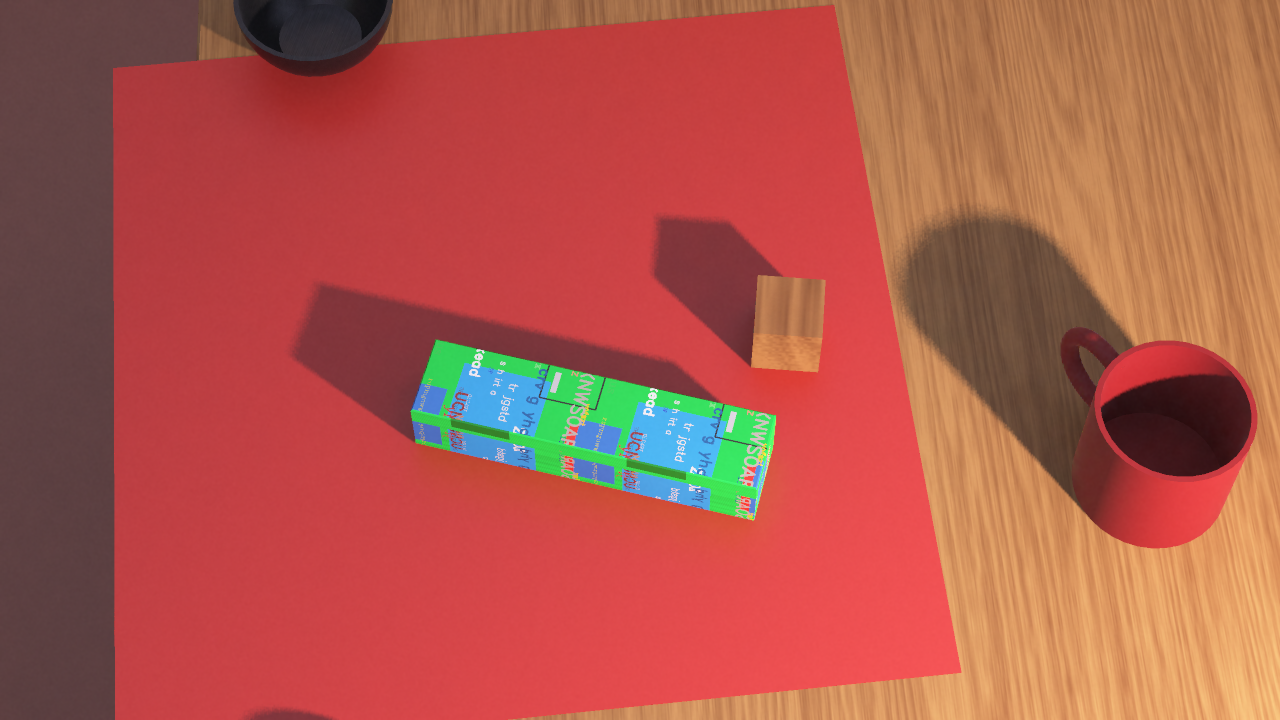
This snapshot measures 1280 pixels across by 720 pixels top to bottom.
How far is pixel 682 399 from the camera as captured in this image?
1.27 metres

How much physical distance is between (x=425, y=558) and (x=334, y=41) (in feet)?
1.11

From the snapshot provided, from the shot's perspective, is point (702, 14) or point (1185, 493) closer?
point (1185, 493)

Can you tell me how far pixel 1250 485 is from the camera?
1.29m

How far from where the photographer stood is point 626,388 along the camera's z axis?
50.22 inches

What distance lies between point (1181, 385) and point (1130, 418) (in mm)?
40

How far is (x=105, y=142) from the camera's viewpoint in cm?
234.0

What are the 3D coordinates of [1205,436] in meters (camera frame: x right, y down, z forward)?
(0.300, 0.041, 1.295)

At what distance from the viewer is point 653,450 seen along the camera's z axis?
1.26 m

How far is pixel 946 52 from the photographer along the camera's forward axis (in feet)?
4.70

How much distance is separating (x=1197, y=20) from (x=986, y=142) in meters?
0.16

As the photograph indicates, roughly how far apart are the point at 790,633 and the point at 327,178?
0.38m

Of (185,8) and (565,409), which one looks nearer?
(565,409)

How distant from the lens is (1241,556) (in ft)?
4.16

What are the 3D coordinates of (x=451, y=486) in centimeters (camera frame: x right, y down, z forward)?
(-9.9, 6.7, 128.8)

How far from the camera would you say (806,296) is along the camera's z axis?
1.30 metres

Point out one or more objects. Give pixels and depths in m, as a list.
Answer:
- mug (1162, 431): 1.301 m
- box (594, 429): 1.263 m
